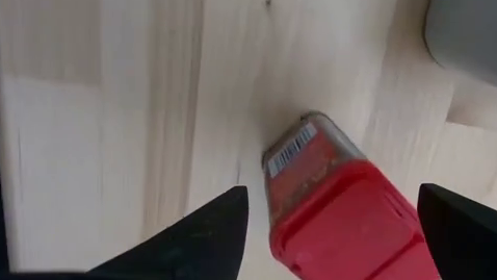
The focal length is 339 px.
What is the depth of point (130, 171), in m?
0.181
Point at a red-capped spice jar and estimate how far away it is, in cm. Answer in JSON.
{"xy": [343, 232], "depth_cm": 11.7}
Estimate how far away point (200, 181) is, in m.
0.188
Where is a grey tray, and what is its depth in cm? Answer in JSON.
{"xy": [488, 37], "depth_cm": 12.4}
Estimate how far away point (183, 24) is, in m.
0.160
